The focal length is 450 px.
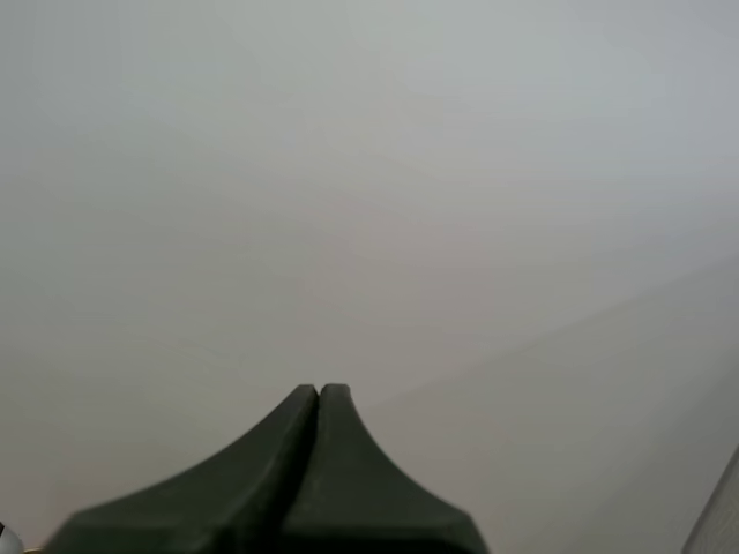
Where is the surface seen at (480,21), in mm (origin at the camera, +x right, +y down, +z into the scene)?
(85, -205, 349)

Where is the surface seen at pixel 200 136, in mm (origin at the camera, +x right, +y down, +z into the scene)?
(-147, -124, 380)

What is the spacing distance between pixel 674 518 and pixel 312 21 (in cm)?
63.4

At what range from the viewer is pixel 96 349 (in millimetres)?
454

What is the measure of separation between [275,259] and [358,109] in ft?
0.499

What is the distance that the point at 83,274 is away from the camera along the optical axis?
42.6 centimetres

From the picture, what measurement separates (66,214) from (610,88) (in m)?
0.487

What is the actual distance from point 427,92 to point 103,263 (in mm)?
336

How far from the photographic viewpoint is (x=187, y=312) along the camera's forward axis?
17.15 inches

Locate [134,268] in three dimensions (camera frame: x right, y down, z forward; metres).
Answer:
(-0.226, -0.013, 0.422)

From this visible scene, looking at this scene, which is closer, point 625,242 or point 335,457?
point 335,457

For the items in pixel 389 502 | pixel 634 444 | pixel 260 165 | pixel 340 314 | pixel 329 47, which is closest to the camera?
pixel 389 502

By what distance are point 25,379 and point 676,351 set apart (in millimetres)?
667

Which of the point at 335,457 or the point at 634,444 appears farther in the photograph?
the point at 634,444

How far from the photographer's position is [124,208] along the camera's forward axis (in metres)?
0.402

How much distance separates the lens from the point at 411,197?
1.291ft

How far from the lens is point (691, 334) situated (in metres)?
0.429

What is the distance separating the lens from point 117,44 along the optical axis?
35.8 centimetres

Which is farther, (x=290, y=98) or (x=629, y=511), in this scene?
(x=629, y=511)

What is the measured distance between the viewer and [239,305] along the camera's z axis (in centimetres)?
43.1

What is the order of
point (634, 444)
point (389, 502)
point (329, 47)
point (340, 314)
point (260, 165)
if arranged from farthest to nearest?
point (634, 444), point (340, 314), point (260, 165), point (329, 47), point (389, 502)

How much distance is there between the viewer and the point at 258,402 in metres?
0.468

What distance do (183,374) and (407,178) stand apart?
11.84 inches
